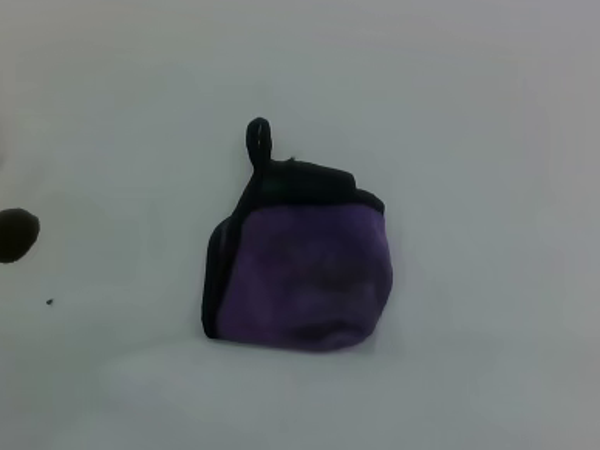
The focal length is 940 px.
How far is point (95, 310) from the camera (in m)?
0.58
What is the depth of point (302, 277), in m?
0.56
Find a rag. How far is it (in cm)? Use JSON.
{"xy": [305, 272], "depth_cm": 56.0}
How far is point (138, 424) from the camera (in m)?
0.54
